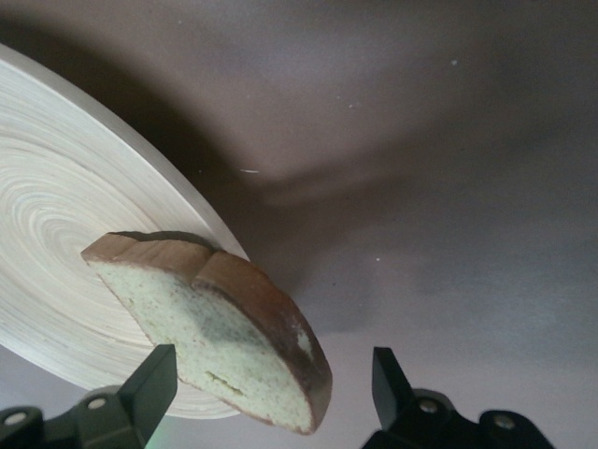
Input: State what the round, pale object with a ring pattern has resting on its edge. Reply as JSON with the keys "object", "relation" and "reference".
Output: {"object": "piece of bread", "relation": "on", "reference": "round pale plate"}
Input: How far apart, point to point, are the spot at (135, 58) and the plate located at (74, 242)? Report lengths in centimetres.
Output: 14.6
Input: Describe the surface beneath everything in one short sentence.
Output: It is a plain, smooth, greyish-brown surface with shadows and a few small specks on it.
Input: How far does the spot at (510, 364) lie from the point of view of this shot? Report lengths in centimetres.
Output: 20.7
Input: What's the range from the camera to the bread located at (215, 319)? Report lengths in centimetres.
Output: 15.3
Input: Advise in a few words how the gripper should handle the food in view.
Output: Grip gently to avoid squashing it.
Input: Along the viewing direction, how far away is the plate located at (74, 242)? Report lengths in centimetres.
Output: 24.3
